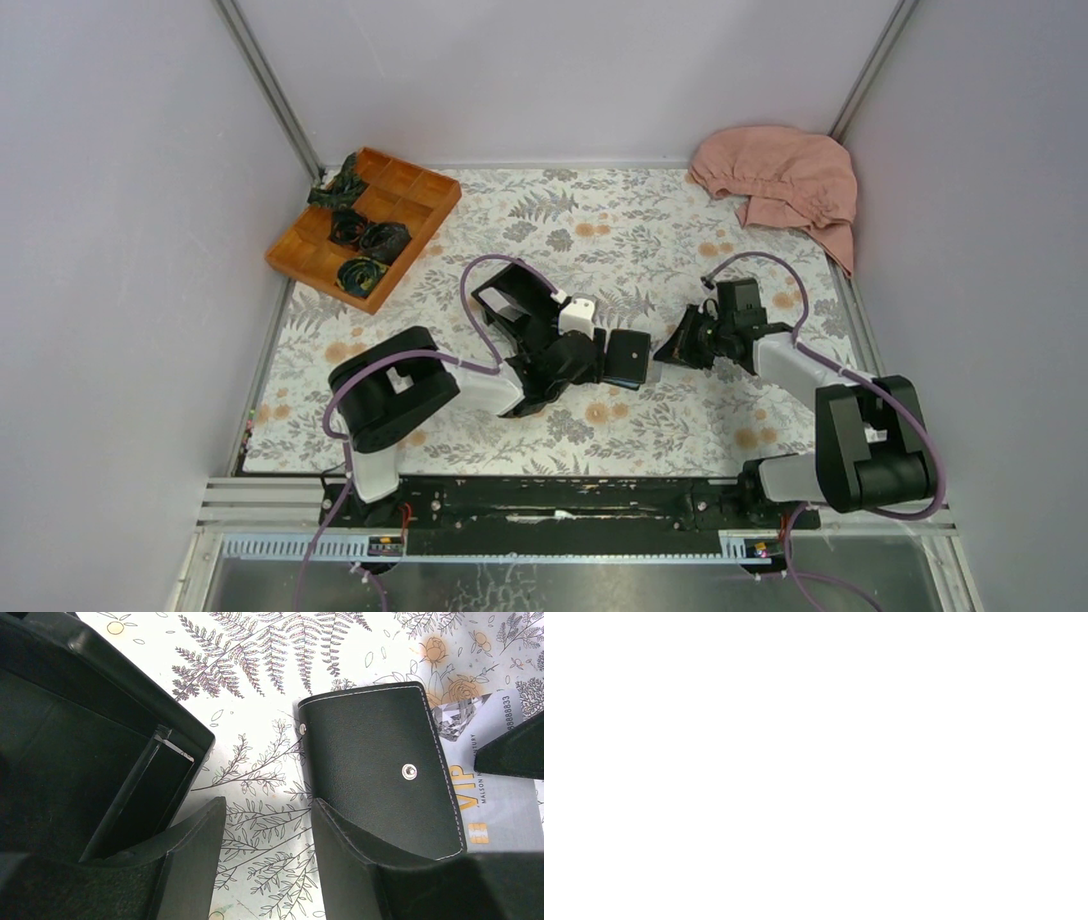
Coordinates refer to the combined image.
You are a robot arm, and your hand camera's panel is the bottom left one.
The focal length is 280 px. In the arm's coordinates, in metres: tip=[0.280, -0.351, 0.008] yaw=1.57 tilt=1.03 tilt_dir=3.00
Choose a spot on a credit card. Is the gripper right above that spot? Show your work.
Credit card: at (497, 805)
Where the gripper would land: (265, 803)
Offset right in the image ≈ 0.123 m
Offset up in the image ≈ -0.002 m
Image right, in the arm's axes = (cos(yaw), sin(yaw)) = (cos(1.57), sin(1.57)) = (0.001, 1.000)
Image up, in the arm's axes = (-sin(yaw), cos(yaw)) = (-1.000, 0.001)
Move = offset right · image right + offset up · image up = 0.123 · (0.001, 1.000) + (-0.002) · (-1.000, 0.001) = (0.002, 0.123) m
Target = tip + move = (0.280, -0.351) + (0.002, 0.123) = (0.282, -0.228) m
Distance to move = √(0.002² + 0.123²) = 0.123 m
Lined up (within 0.02 m)? 0.123 ≥ 0.02, so no
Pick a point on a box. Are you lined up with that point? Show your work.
Box: at (77, 759)
Where the gripper would land: (265, 803)
Offset right in the image ≈ -0.097 m
Offset up in the image ≈ 0.021 m
Image right, in the arm's axes = (cos(yaw), sin(yaw)) = (cos(1.57), sin(1.57)) = (0.001, 1.000)
Image up, in the arm's axes = (-sin(yaw), cos(yaw)) = (-1.000, 0.001)
Move = offset right · image right + offset up · image up = -0.097 · (0.001, 1.000) + 0.021 · (-1.000, 0.001) = (-0.021, -0.097) m
Target = tip + move = (0.280, -0.351) + (-0.021, -0.097) = (0.259, -0.448) m
Distance to move = √((-0.021)² + (-0.097)²) = 0.099 m
Lined up (within 0.02 m)? 0.099 ≥ 0.02, so no
